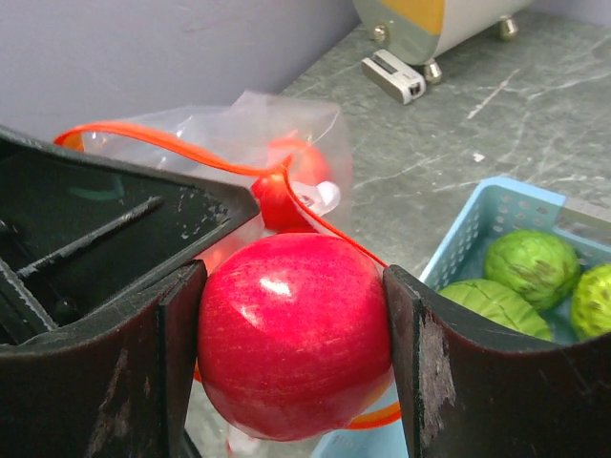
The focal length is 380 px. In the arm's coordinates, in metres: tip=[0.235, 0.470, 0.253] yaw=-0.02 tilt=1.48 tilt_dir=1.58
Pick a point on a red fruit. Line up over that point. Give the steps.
Red fruit: at (293, 345)
Going straight down, the gripper lands at: (304, 268)
Error right in the picture ≈ 0.004 m
Error up in the picture ≈ -0.036 m
Picture right, in the arm's axes = (cos(yaw), sin(yaw)) = (cos(-0.02), sin(-0.02)) = (1.000, -0.020)
Picture up, in the arm's axes = (-sin(yaw), cos(yaw)) = (0.020, 1.000)
Move = error right × picture right + error up × picture up = 0.004 × (1.000, -0.020) + (-0.036) × (0.020, 1.000) = (0.003, -0.036) m
Target = tip + move = (0.235, 0.470) + (0.003, -0.036) = (0.238, 0.434) m
Distance to move = √(0.003² + (-0.036)²) = 0.036 m
Lined up already (within 0.02 m)? 0.036 ≥ 0.02, so no
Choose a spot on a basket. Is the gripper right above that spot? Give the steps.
Basket: at (501, 205)
Going straight down, the gripper lands at: (304, 268)
Error right in the picture ≈ 0.123 m
Error up in the picture ≈ 0.131 m
Picture right, in the arm's axes = (cos(yaw), sin(yaw)) = (cos(-0.02), sin(-0.02)) = (1.000, -0.020)
Picture up, in the arm's axes = (-sin(yaw), cos(yaw)) = (0.020, 1.000)
Move = error right × picture right + error up × picture up = 0.123 × (1.000, -0.020) + 0.131 × (0.020, 1.000) = (0.126, 0.129) m
Target = tip + move = (0.235, 0.470) + (0.126, 0.129) = (0.361, 0.599) m
Distance to move = √(0.126² + 0.129²) = 0.180 m
Lined up (within 0.02 m)? 0.180 ≥ 0.02, so no
